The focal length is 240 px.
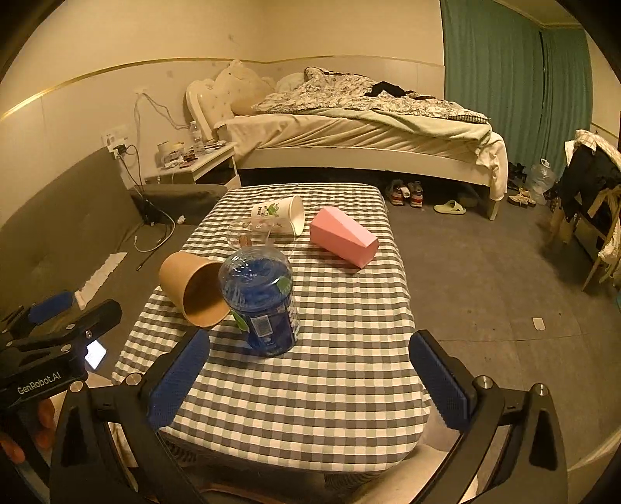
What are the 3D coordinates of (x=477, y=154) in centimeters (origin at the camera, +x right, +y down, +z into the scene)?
(102.5, -64.7, 109.4)

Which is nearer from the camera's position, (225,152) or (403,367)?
(403,367)

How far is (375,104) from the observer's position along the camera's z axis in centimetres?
121.8

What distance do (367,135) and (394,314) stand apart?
128.3 cm

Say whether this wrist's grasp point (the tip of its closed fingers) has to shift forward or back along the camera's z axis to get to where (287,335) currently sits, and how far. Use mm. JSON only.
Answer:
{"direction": "forward", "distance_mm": 115}

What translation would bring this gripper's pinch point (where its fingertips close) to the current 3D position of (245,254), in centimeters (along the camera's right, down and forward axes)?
(-6.5, -4.2, 10.0)

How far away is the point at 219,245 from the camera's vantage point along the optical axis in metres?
0.423

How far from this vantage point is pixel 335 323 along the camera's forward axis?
287 mm

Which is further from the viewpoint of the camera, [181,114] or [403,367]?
[181,114]

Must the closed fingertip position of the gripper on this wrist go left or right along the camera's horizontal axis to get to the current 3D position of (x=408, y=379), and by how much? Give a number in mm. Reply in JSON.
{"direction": "right", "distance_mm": 105}

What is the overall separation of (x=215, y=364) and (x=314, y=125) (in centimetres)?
140.8

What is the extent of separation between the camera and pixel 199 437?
7.07 inches

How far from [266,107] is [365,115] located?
69.5 cm

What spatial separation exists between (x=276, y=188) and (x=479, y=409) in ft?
1.990

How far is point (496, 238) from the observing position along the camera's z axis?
1.204 meters

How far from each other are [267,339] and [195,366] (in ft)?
0.497

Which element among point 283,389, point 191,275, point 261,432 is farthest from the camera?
point 191,275

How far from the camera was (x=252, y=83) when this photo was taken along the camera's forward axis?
5.948 ft

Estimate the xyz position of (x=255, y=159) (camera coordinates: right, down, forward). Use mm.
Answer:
(-370, -675, 1478)

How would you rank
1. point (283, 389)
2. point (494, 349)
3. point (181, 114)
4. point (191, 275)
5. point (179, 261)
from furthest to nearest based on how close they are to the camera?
point (181, 114), point (494, 349), point (179, 261), point (191, 275), point (283, 389)

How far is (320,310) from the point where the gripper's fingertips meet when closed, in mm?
178

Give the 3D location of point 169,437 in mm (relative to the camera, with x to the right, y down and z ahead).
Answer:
(-161, 203, 181)

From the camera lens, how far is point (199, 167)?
105.4 cm

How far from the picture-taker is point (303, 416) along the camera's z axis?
0.203 meters

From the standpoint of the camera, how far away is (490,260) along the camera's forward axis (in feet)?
3.492

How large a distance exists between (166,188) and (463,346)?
1.396 metres

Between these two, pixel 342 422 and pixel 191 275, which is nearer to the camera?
pixel 342 422
